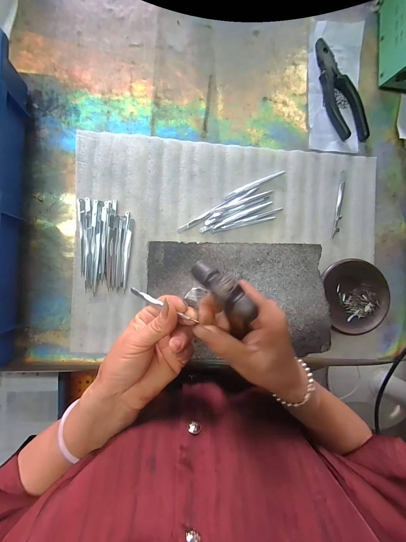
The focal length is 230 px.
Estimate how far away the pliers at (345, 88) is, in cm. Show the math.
Edge pixels: (320, 37), (360, 142)
Real span across the view ≈ 17.7 cm
Span in the image = sqrt((360 - 320)^2 + (142 - 37)^2) = 112 px
Distance from the camera = focal length * real span / span in the image = 230 * 17.7 / 112 = 36.3 cm
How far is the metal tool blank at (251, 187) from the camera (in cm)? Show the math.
Edge pixels: (225, 200), (283, 170)
Real span across the view ≈ 10.0 cm
Span in the image = sqrt((283 - 225)^2 + (200 - 170)^2) = 65 px
Distance from the camera = focal length * real span / span in the image = 230 * 10.0 / 65 = 35.4 cm
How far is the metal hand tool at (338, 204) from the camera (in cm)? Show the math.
Edge pixels: (342, 171), (333, 238)
Real span across the view ≈ 10.8 cm
Span in the image = sqrt((342 - 333)^2 + (238 - 171)^2) = 68 px
Distance from the camera = focal length * real span / span in the image = 230 * 10.8 / 68 = 36.5 cm
